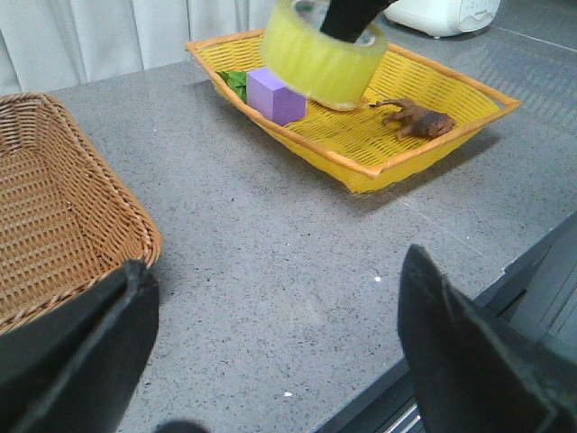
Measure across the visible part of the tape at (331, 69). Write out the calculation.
Physical span ~ 9.9 cm
Opposite edges: (269, 24), (372, 76)
Span in the image = sqrt((372 - 269)**2 + (76 - 24)**2) = 115 px
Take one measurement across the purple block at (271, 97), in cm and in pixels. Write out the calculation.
Physical span ~ 8.9 cm
Opposite edges: (247, 78), (299, 118)
Span in the image = sqrt((299 - 247)**2 + (118 - 78)**2) = 66 px
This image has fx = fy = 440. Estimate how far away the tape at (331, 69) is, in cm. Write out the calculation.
Distance = focal length * physical span / span in the image = 440 * 9.9 / 115 = 37.9 cm
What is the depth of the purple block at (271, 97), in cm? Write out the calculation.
Distance = focal length * physical span / span in the image = 440 * 8.9 / 66 = 59.3 cm
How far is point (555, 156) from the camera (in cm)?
58.7
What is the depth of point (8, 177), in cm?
48.6
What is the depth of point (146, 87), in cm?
70.7
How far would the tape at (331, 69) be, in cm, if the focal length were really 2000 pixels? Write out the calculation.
Distance = focal length * physical span / span in the image = 2000 * 9.9 / 115 = 172.2 cm
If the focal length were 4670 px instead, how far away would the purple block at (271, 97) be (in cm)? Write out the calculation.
Distance = focal length * physical span / span in the image = 4670 * 8.9 / 66 = 629.7 cm
